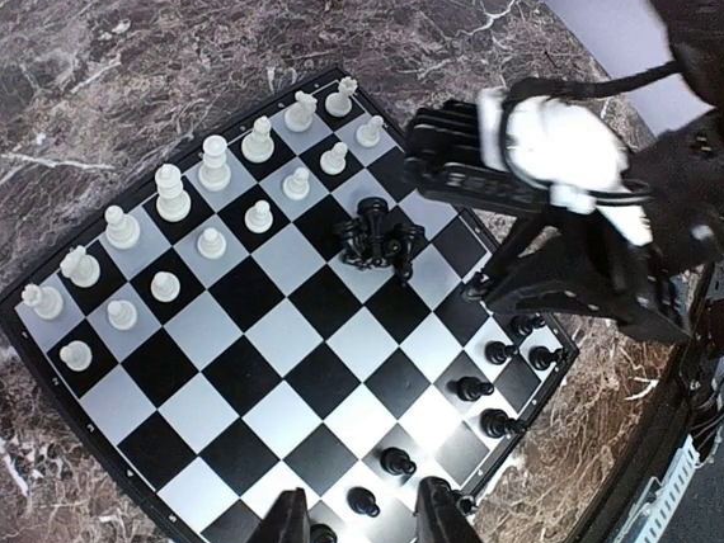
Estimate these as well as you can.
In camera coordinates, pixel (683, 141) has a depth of 133 mm.
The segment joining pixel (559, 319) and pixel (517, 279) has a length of 148 mm.
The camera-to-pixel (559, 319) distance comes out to 323 mm.
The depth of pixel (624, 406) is 326 mm.
